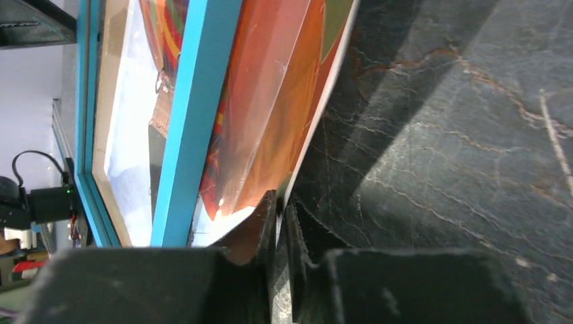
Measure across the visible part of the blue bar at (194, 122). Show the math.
Real span ≈ 2.8 cm
Endpoints: (170, 117), (211, 126)
Apparent span = √((211 - 170)² + (126 - 117)²) = 42 px
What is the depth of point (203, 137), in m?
0.185
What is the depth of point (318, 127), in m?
0.139
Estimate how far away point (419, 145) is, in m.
0.107
